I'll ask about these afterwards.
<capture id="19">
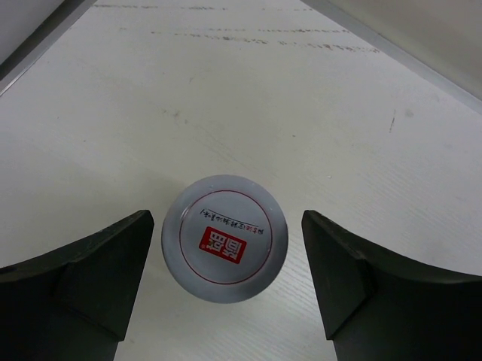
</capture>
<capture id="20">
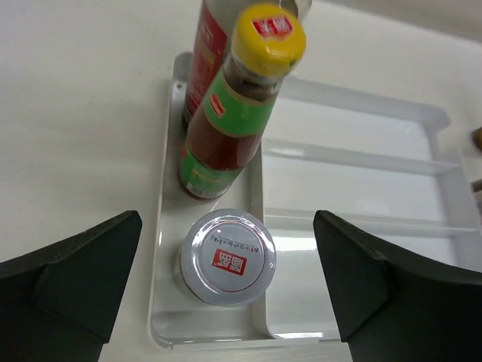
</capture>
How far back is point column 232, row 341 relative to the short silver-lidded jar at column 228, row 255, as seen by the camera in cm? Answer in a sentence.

The gap is 7.1 centimeters.

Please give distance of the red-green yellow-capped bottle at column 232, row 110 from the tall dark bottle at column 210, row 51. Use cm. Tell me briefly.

Around 6.0 centimeters.

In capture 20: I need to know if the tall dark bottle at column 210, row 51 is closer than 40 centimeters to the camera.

Yes

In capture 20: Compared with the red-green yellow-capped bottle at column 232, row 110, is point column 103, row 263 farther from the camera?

No

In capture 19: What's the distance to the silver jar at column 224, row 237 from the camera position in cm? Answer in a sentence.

It's about 13.9 centimeters away.

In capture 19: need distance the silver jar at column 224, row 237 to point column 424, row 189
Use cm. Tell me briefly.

Estimated: 21.8 centimeters.

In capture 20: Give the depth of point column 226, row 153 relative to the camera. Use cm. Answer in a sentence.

Its depth is about 19.6 centimeters.

